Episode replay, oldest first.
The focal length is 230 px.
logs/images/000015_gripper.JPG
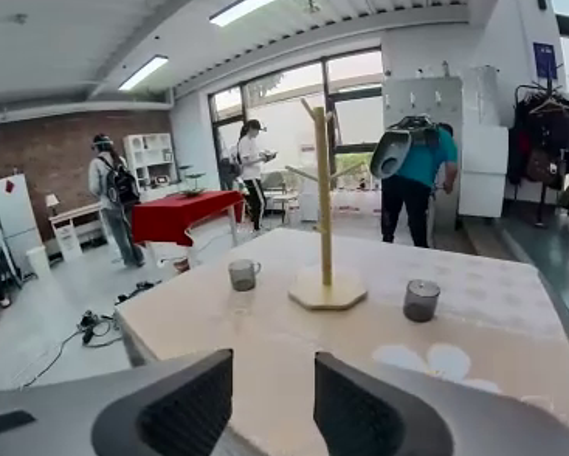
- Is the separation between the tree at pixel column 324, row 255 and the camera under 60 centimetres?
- Yes
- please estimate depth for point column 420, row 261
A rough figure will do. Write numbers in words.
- Fifty-two centimetres
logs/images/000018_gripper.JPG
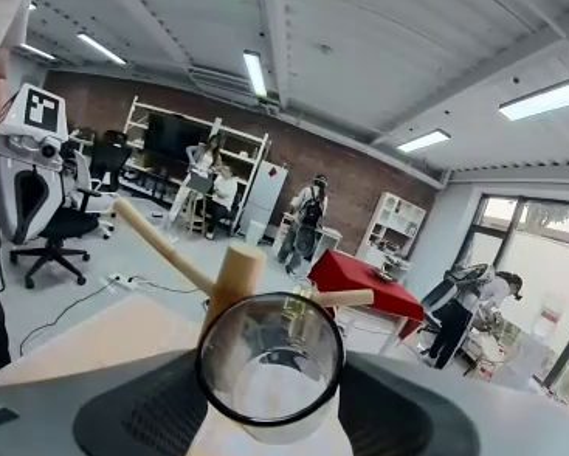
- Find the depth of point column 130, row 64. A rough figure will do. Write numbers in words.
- Three hundred ninety-eight centimetres
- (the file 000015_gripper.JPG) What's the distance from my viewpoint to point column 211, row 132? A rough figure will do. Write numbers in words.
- Four hundred seventy-two centimetres
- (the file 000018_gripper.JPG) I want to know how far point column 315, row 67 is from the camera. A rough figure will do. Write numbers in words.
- Two hundred eighty-eight centimetres
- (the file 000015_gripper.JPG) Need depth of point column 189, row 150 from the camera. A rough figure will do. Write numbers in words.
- Four hundred eighty-six centimetres
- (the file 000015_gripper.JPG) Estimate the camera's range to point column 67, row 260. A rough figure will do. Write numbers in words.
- Two hundred ninety-nine centimetres
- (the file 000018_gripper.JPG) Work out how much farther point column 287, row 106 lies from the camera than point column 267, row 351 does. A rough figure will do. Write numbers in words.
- Four hundred forty-five centimetres
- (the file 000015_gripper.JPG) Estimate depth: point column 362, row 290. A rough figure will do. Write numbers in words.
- Forty-two centimetres
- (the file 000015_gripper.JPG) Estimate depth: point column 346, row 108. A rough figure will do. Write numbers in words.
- Three hundred fifty-one centimetres
